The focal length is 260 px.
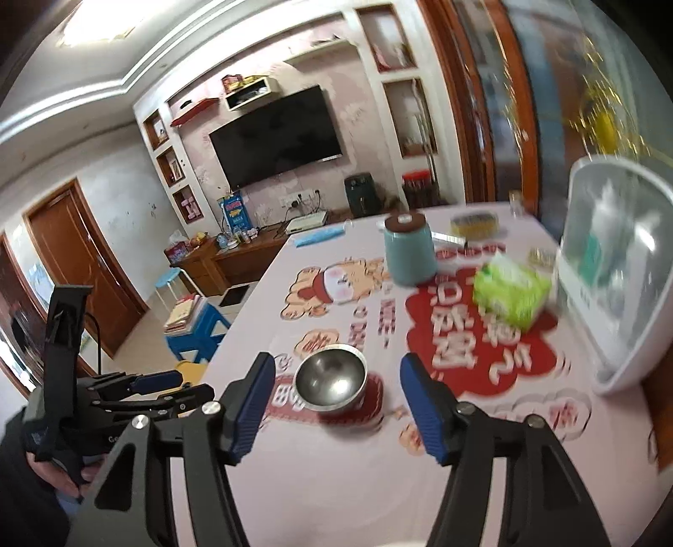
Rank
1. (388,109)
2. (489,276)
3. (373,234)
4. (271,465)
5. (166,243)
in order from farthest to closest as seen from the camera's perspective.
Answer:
(166,243)
(388,109)
(373,234)
(489,276)
(271,465)

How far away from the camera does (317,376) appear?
1.222 feet

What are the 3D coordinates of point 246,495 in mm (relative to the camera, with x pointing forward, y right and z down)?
(268, -133, 299)

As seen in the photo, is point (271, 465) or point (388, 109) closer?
point (271, 465)

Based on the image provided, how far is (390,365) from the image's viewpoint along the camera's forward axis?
1.310 ft

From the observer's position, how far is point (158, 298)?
9.656 feet

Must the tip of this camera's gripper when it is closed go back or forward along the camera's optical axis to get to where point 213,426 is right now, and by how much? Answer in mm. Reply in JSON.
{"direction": "back", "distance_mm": 59}

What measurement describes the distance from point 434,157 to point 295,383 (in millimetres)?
1857

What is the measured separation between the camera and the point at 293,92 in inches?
61.62

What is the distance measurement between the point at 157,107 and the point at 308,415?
2.922 metres

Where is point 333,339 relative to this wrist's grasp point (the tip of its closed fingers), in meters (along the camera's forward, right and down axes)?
(0.353, -0.010, 0.057)

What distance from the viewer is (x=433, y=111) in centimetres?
141.1

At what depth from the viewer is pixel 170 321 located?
3.666ft

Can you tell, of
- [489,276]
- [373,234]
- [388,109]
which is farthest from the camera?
[388,109]

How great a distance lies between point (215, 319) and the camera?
4.325ft

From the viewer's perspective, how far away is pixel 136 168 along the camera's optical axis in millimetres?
2479

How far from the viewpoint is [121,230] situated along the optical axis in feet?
7.911

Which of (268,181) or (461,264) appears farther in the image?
(268,181)

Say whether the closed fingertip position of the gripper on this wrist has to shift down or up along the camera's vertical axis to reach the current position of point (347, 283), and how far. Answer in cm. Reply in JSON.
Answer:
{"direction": "up", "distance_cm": 5.1}

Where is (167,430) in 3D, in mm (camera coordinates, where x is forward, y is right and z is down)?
(66, -60, 50)

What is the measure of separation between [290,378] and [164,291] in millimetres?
2919

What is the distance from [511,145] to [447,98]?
91.9 centimetres

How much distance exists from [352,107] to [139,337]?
3.190m

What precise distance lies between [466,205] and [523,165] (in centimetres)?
25.9

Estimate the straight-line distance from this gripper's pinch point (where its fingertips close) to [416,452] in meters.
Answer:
0.245

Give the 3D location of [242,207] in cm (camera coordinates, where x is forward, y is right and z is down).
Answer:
(223.3, -90.7, -78.0)

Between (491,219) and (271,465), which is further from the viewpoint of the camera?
(491,219)
